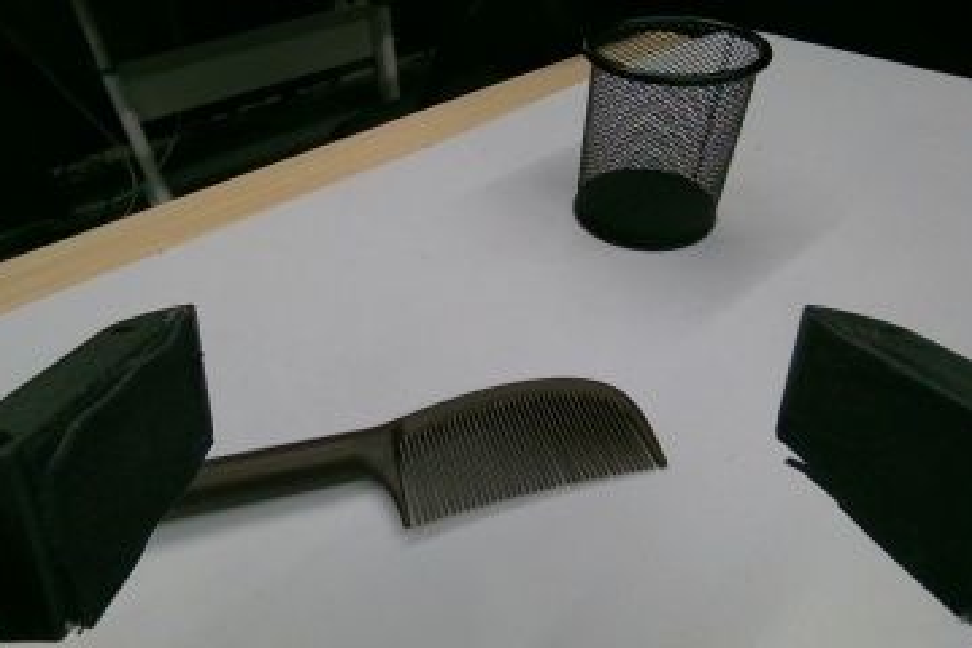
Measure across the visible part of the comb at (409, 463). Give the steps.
Physical span ≈ 4.2 cm
Opposite edges: (399, 420), (424, 523)
Span in pixels = √((424 - 399)² + (523 - 420)²) = 106 px
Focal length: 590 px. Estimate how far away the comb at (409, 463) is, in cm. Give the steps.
Depth = focal length × physical span / span in pixels = 590 × 4.2 / 106 = 23.4 cm
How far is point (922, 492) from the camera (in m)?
0.068
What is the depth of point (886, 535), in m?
0.073
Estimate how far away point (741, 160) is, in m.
0.402
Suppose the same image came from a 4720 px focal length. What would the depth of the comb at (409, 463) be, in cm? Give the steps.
Depth = focal length × physical span / span in pixels = 4720 × 4.2 / 106 = 187.0 cm
